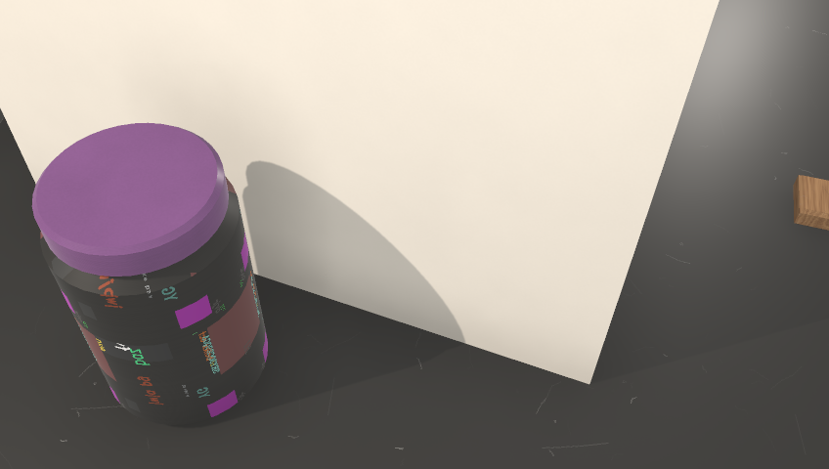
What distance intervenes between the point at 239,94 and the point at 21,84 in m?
0.12

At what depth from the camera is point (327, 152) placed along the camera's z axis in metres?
0.33

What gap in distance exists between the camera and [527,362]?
0.38 metres

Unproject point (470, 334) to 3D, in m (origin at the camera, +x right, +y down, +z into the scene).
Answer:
(0.026, 0.047, 0.379)

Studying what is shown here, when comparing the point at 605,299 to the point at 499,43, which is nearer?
the point at 499,43

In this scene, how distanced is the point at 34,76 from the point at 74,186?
0.10 meters

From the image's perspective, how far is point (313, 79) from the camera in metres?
0.30

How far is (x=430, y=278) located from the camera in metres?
0.36

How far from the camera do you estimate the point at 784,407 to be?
366 millimetres

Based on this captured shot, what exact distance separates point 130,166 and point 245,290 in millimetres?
66

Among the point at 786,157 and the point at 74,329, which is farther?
the point at 786,157

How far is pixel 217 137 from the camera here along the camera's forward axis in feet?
1.13

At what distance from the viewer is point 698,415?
0.36 metres

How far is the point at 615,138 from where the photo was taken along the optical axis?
0.27 meters

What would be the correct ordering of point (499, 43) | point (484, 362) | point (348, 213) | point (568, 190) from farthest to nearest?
point (484, 362)
point (348, 213)
point (568, 190)
point (499, 43)

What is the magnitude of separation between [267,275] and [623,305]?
17.7cm

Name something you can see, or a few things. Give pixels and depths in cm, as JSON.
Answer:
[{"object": "jar", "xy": [154, 269], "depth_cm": 27.9}]

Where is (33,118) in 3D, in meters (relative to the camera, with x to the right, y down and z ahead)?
(-0.181, -0.055, 0.387)
